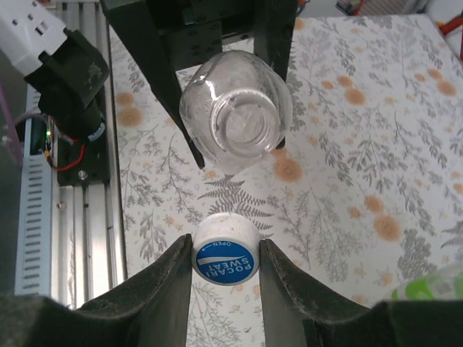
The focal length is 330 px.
- Not the length, the width: how wide is the white cap seen at (226, 237)?
- 2.6 centimeters, roughly.
- Tell me the width of the blue label in the real world.
- 2.4 centimeters wide.
- How far into the scene is the blue label, counting from the camera?
- Looks like 13.7 centimeters.
